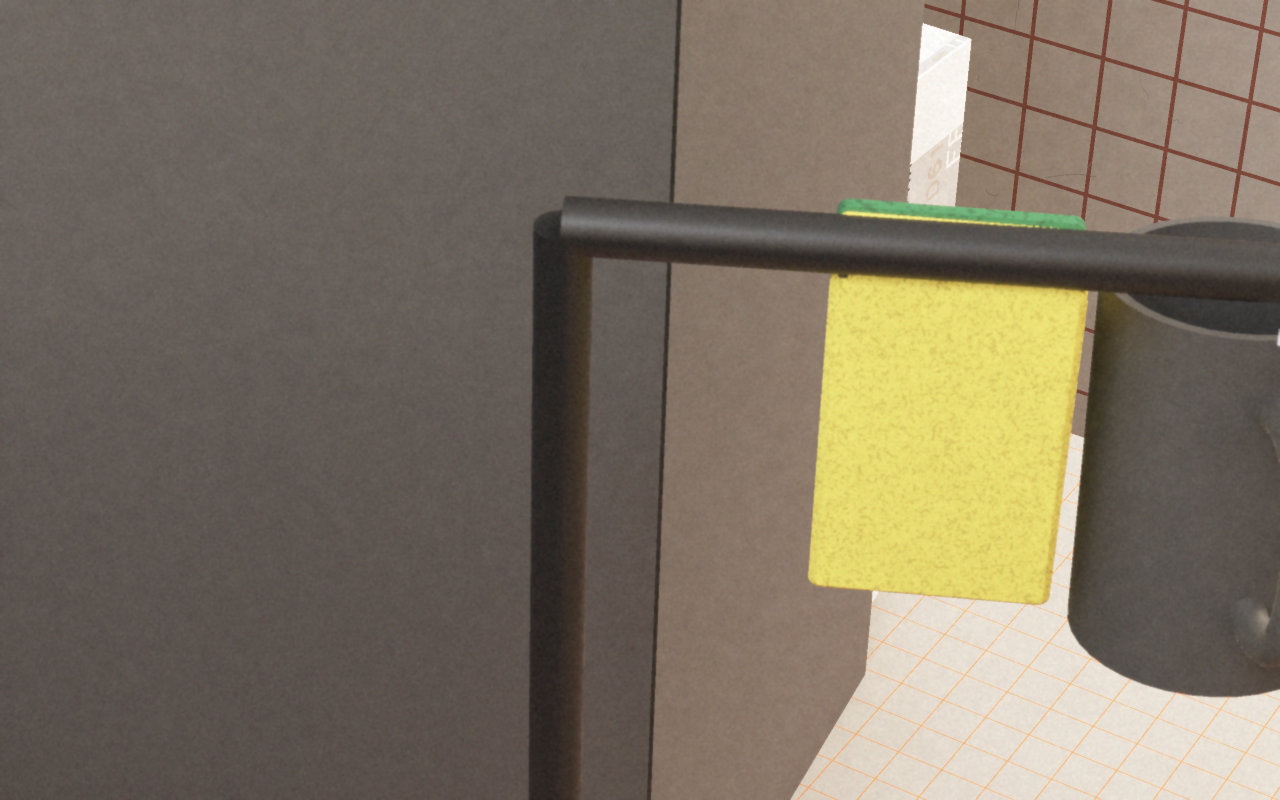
I want to know how far the spot at pixel (853, 687) is from the sponge near (945, 427). Roughly is fine.
54 centimeters
Tell me how far it is between the spot at pixel (1203, 40) and the spot at pixel (573, 764). Roughly is fine.
93 centimeters
Estimate the distance that separates the spot at pixel (173, 161) and the spot at pixel (553, 548). Roughly is fine.
16 centimeters
How far off is the spot at pixel (785, 781) from whoever took this picture? Roughly is fine.
123 centimeters
